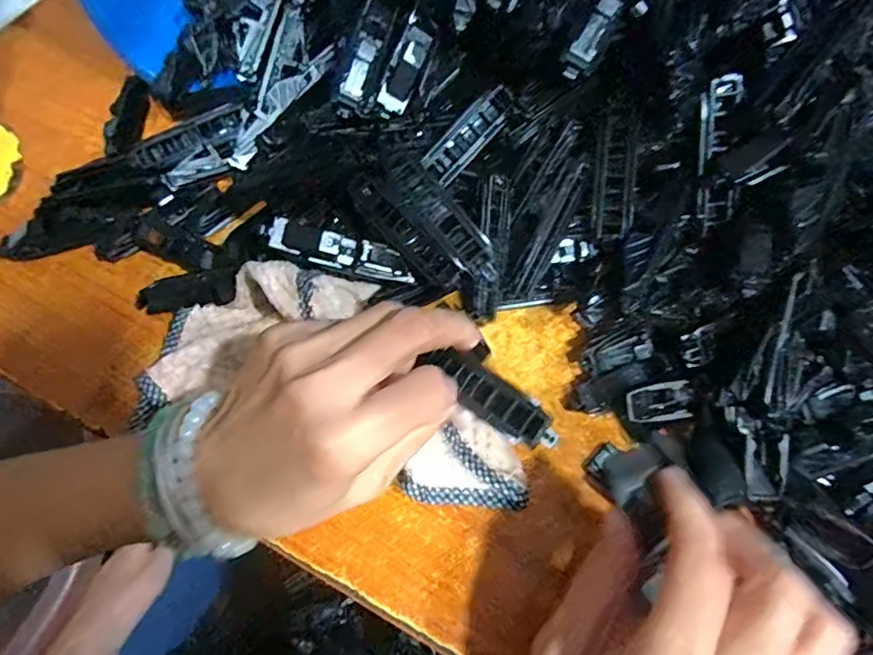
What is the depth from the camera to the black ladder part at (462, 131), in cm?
28.2
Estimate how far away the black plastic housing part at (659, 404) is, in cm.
26.1
